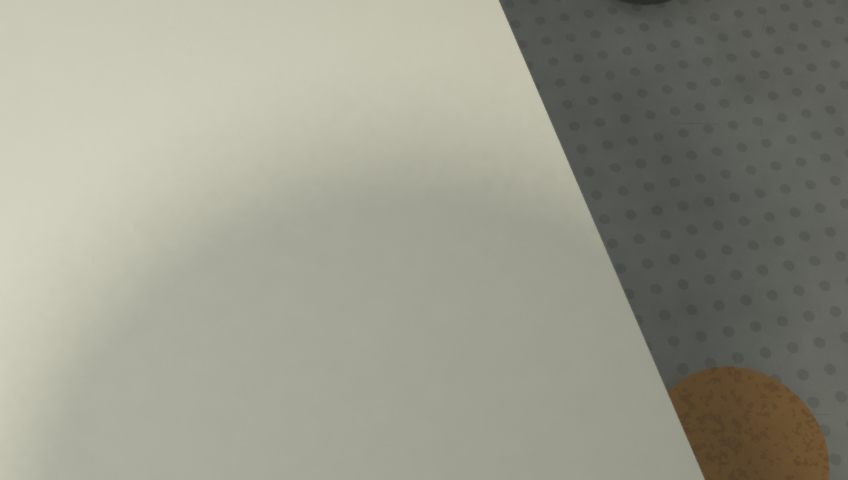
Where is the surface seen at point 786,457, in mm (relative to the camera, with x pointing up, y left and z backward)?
(-117, -196, -620)

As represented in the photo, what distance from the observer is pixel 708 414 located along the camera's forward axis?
628mm

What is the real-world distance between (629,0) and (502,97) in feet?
1.871

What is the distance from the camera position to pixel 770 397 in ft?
2.084

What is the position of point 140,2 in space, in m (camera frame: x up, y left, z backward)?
(0.045, 0.053, -0.216)

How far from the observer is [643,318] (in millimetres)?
657

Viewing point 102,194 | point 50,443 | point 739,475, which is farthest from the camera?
point 739,475

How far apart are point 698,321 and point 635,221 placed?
0.071 metres

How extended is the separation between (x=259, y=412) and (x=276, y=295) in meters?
0.020

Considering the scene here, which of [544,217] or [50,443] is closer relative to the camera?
[50,443]

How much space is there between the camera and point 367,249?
0.196 metres

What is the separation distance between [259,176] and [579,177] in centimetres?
51.2

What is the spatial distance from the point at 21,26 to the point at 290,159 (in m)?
0.057

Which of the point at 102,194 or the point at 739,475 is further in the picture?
the point at 739,475

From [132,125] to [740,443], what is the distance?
491mm

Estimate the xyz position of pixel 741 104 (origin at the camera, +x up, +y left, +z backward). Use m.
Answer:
(0.086, -0.202, -0.729)

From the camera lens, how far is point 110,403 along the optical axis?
18.0 cm

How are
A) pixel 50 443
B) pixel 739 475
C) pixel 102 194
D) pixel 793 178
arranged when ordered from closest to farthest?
pixel 50 443 → pixel 102 194 → pixel 739 475 → pixel 793 178

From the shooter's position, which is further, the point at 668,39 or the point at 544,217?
the point at 668,39

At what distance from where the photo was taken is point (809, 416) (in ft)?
2.071

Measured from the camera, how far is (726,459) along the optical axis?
0.617 metres

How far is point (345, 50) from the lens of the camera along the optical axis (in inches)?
8.44

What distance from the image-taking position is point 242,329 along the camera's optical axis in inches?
7.38
